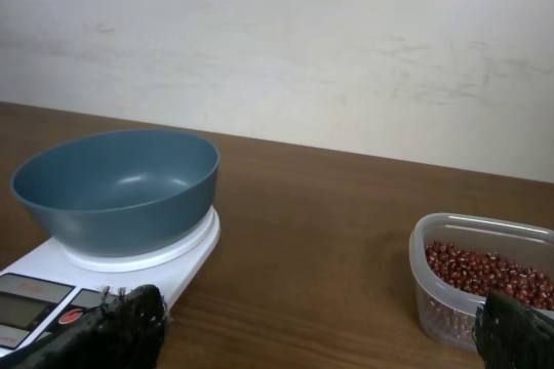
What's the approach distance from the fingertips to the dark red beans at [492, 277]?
16.4 cm.
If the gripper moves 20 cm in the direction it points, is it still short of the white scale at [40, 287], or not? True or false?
False.
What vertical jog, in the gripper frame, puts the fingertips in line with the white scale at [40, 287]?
Down by 12.3 cm.
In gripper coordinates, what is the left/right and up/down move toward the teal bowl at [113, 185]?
Left by 23.8 cm, down by 8.3 cm.
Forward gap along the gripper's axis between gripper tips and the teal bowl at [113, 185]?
26.1 cm.
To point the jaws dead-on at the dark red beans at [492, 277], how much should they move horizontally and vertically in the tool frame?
Right by 14.8 cm, down by 12.8 cm.
